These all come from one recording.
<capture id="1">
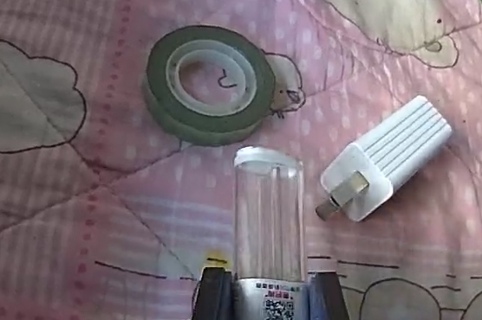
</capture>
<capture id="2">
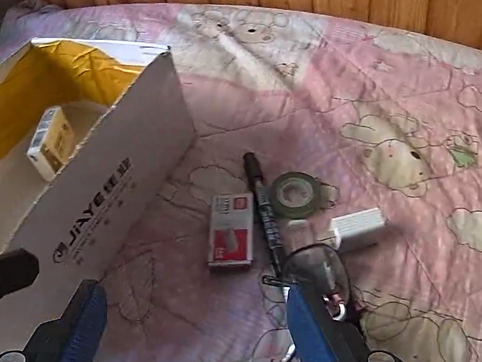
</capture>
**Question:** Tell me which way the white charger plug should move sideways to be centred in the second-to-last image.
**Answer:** Left.

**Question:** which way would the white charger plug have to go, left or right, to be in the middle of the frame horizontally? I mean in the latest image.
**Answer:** Left.

